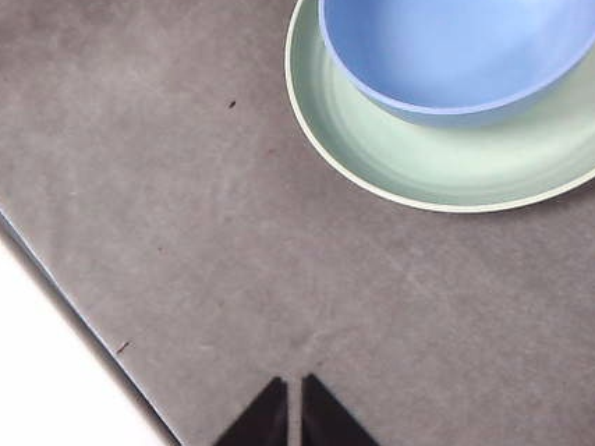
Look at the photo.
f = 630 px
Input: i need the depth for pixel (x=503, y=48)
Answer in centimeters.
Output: About 34.3 cm from the camera.
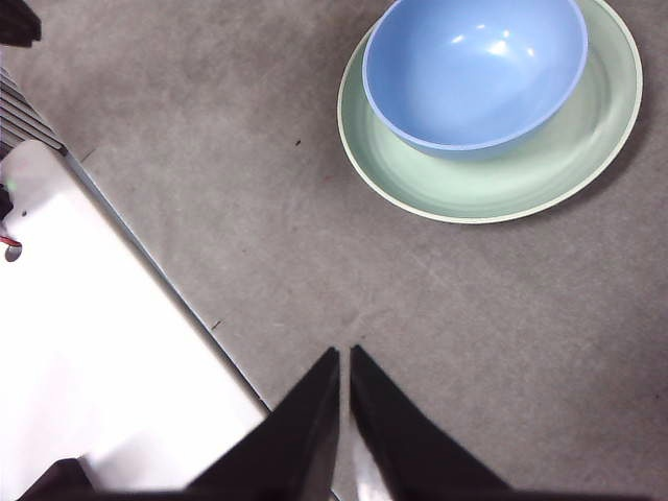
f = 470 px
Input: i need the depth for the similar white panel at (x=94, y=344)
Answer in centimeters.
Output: About 37.4 cm from the camera.
